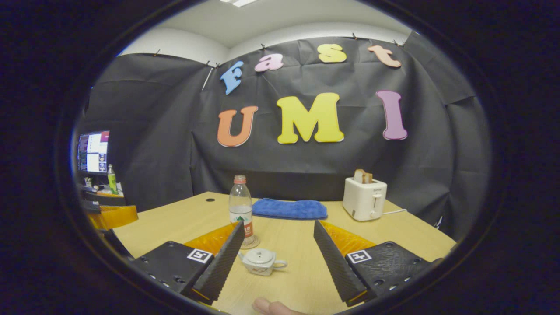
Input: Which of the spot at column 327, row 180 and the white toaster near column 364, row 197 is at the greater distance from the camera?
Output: The spot at column 327, row 180
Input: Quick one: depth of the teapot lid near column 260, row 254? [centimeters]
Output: About 21.8 centimeters
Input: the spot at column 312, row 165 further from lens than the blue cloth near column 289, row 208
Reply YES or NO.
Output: YES
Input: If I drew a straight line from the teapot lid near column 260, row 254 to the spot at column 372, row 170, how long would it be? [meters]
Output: About 0.647 meters
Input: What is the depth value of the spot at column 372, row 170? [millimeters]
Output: About 598 millimeters
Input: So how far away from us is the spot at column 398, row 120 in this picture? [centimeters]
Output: About 48.7 centimeters
